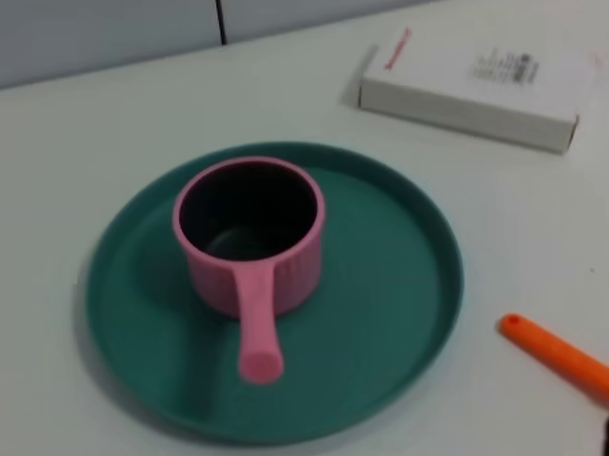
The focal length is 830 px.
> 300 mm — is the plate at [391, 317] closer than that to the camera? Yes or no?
No
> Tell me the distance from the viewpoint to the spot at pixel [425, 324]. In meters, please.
About 0.492 m
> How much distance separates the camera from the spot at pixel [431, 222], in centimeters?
About 53.7 cm
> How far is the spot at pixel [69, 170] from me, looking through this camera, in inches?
About 23.8 in
